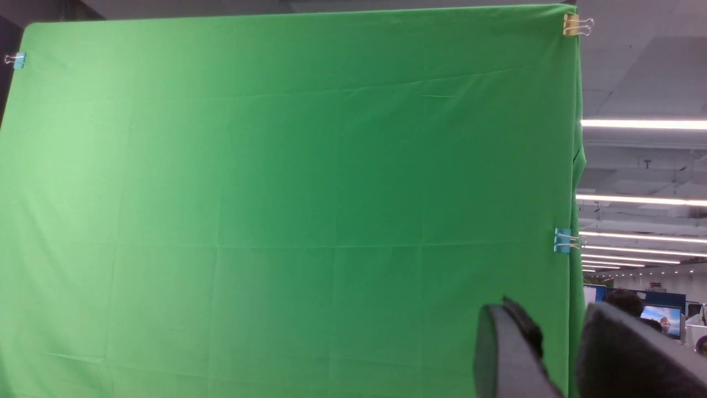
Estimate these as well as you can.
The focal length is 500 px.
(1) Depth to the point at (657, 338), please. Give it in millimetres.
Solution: 91
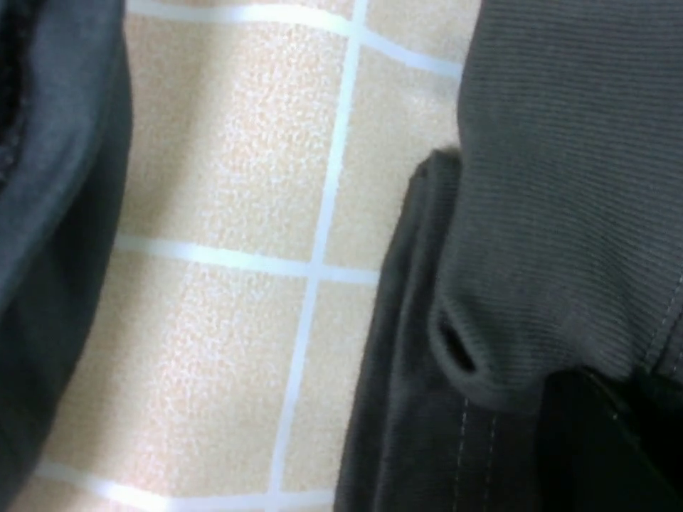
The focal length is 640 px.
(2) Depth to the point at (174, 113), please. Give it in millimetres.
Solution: 98
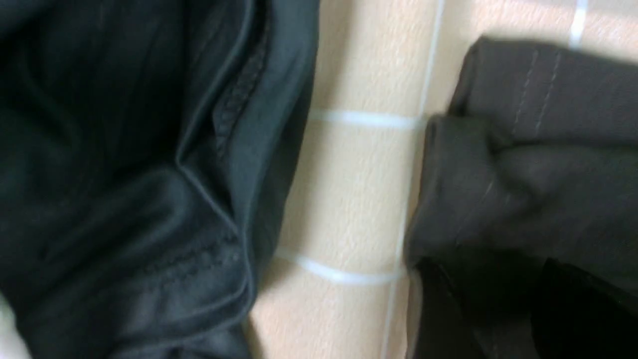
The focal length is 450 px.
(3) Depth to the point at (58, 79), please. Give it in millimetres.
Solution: 86
